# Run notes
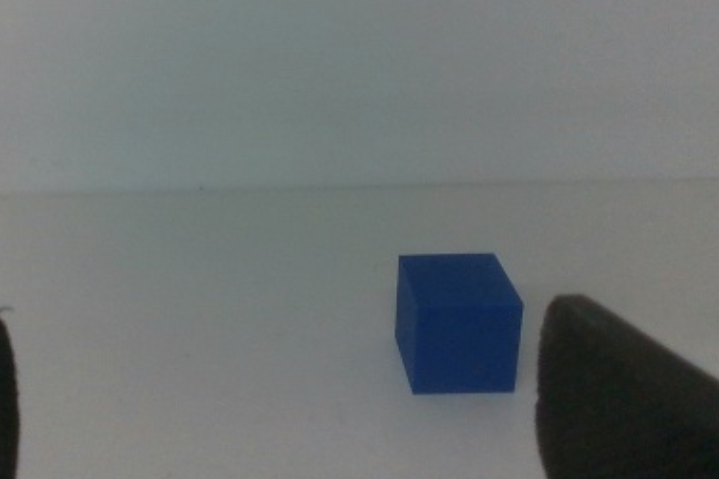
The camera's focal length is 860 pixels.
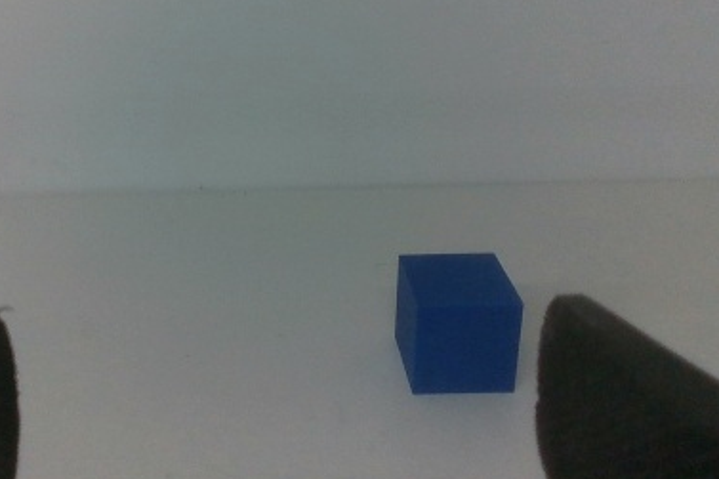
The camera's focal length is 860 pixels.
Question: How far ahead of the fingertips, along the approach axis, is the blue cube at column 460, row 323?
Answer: That'd be 10.0 inches.

